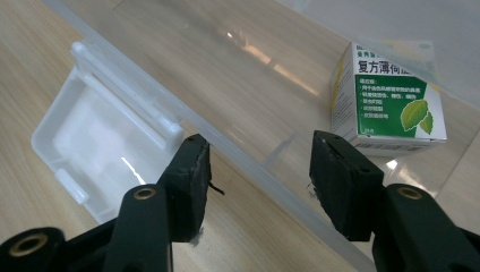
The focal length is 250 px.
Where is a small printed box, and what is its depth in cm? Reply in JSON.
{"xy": [387, 112], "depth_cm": 13.2}
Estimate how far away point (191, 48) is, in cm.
21.2
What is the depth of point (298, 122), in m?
0.18
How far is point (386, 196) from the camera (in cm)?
6.8
